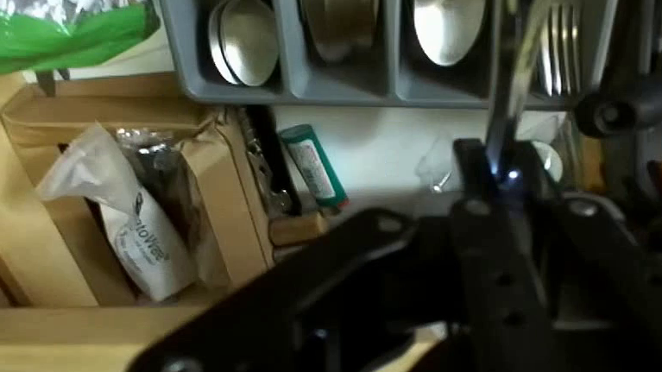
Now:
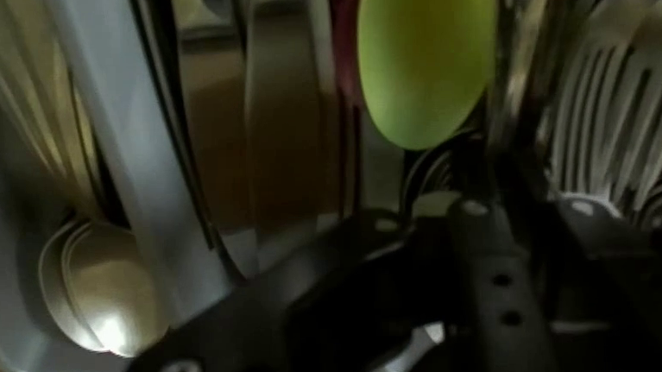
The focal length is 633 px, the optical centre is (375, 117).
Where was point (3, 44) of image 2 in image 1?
out of view
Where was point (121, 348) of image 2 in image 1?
[245, 79]
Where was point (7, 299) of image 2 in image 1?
[190, 42]
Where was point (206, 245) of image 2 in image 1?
[298, 15]
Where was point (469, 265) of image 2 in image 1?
on the gripper
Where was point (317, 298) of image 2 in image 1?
on the gripper
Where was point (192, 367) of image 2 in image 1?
on the gripper
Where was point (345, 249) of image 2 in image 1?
on the gripper
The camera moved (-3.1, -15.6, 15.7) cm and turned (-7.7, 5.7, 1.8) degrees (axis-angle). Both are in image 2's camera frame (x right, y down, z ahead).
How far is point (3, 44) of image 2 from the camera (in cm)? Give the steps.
Match in image 1: out of view, so can't triangulate
Depth by eye ≈ 16.6 cm
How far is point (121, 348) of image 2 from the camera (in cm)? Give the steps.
Match in image 1: (245, 79)
Lens distortion: small
With the camera's turn undone = (245, 79) rotated by (7.7, -5.7, -1.8) degrees = (172, -4)
Parallax in y = -4 - 348 = -352 px
Pixels from centre = -4 - 117 = -121 px
Depth = (focal length × move down - pixels from centre × move ahead) / parallax = (633 × (-15.6) - (-121) × 15.7) / (-352) = (-9874.8 - (-1899.7)) / (-352) = -7975.1 / (-352) = 22.7 cm
